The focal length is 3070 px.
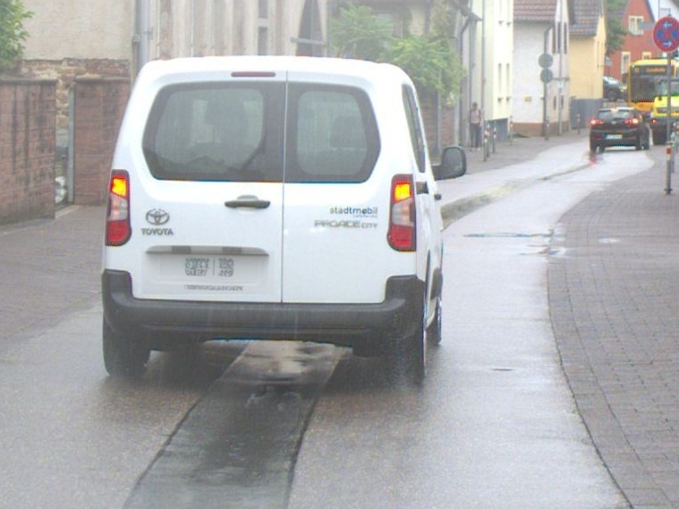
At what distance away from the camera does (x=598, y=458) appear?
46.0ft

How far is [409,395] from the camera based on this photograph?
16380 mm

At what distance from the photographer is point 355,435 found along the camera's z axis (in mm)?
14553

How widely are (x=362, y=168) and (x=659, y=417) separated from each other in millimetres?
2046

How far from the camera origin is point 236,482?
16092 mm

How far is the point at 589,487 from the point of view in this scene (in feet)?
42.0

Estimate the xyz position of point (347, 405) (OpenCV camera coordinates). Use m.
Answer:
(0.04, 0.78, 16.04)

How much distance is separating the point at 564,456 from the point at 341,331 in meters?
2.55

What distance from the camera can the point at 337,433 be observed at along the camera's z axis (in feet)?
52.8

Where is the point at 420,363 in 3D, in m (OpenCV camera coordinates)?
(0.43, 0.57, 16.16)

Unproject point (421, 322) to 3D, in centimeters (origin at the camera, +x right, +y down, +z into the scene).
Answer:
(43, 35, 1601)

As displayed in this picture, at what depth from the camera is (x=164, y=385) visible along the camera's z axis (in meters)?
16.7

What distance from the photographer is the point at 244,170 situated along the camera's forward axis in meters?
16.2

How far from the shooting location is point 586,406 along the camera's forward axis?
16.0 meters
